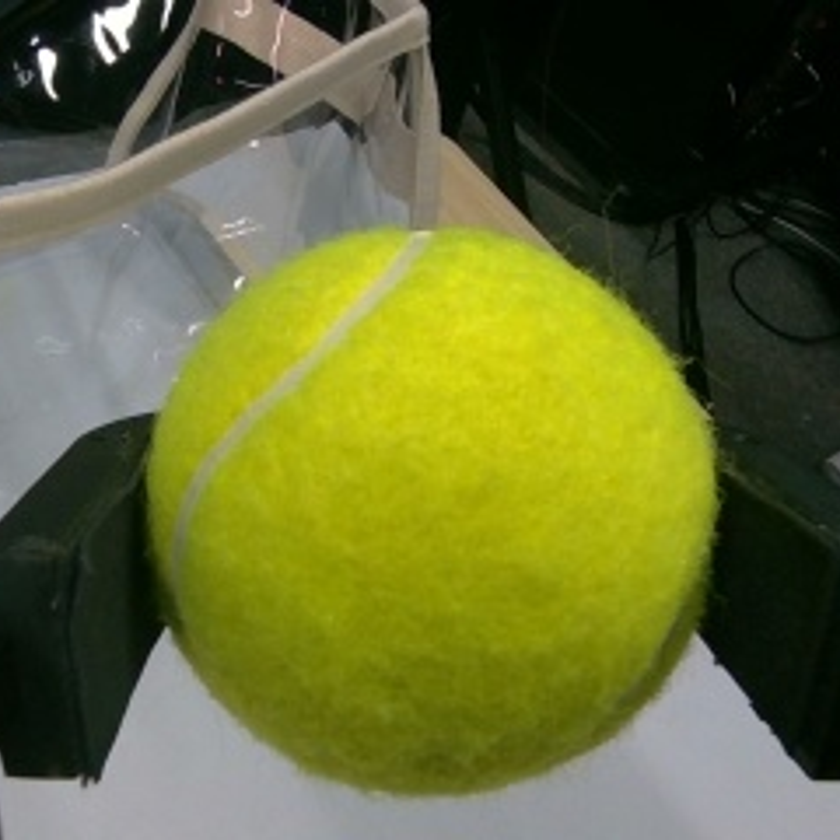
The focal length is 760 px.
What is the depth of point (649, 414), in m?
0.074
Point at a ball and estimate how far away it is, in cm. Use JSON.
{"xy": [428, 509], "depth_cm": 6.8}
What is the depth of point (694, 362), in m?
1.382
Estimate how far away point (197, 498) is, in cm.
7.4
